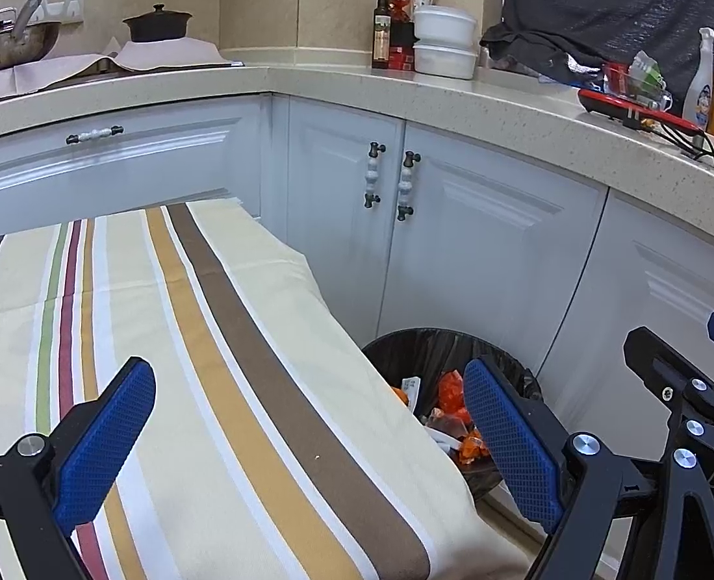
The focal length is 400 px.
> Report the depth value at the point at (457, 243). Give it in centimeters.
61.6 centimeters
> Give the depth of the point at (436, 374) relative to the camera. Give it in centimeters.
62.6 centimeters
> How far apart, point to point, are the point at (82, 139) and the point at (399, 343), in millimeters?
674 millimeters
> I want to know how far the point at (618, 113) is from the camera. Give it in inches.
21.2 inches
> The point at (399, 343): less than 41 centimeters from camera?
no
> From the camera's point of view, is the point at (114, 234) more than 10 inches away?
yes
